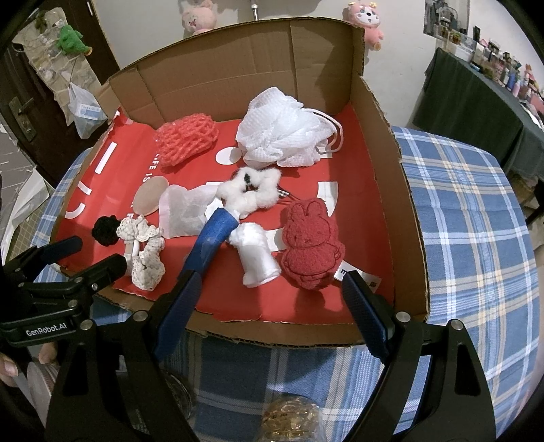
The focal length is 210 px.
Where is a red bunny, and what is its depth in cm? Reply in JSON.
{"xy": [312, 258], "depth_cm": 13.7}
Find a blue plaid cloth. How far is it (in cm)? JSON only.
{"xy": [223, 369], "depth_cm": 13.0}
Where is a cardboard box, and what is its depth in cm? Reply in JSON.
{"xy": [212, 72], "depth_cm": 21.6}
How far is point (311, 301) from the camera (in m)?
0.15
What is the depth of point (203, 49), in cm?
18.5
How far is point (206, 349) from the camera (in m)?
0.14
